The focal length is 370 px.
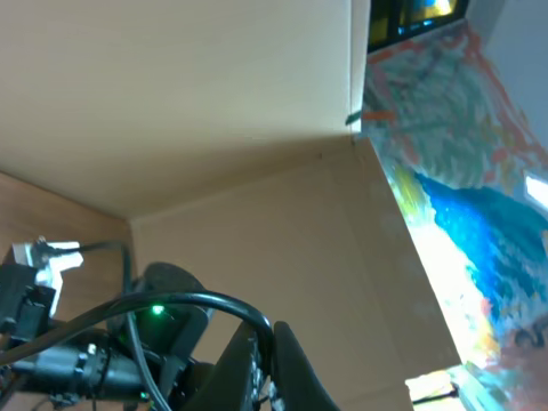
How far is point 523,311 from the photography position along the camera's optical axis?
85.30 inches

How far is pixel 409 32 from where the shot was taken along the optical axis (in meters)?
2.853

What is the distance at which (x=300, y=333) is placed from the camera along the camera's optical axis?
0.971 metres

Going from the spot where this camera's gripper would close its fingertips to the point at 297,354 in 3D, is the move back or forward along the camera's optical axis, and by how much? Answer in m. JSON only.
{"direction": "back", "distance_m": 0.022}

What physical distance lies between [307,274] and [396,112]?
6.766 feet

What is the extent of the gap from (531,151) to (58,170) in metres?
2.695

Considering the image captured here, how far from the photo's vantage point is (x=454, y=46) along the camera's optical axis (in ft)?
9.071

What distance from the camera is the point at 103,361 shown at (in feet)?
0.964

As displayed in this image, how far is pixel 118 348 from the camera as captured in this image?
304mm

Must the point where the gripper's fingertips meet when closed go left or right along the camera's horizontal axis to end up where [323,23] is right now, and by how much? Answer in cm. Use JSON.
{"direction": "right", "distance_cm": 8.7}

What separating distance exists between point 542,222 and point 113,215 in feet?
7.985

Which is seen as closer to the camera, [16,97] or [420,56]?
[16,97]

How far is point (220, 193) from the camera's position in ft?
3.665

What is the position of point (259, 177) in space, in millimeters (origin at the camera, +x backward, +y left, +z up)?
(-1102, 43, 83)

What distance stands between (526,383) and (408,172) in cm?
139.8

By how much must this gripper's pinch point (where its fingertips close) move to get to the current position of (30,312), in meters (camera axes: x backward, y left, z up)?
(-0.164, 0.172, -0.042)

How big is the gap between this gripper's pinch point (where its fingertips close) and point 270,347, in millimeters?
10

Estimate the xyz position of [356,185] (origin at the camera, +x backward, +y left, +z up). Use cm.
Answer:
(-104.0, -23.0, 5.6)

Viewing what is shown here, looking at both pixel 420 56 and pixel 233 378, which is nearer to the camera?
pixel 233 378

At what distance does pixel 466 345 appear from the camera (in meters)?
2.174

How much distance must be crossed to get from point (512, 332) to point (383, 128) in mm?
1525

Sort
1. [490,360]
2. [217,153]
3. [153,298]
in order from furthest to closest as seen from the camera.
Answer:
[490,360] > [217,153] > [153,298]

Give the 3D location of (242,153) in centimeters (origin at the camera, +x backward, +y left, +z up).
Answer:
(-96.9, 8.3, 13.6)

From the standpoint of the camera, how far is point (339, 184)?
3.450 ft

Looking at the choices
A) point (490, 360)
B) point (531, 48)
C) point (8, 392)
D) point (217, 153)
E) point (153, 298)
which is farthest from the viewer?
point (531, 48)

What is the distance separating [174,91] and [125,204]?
0.484 m
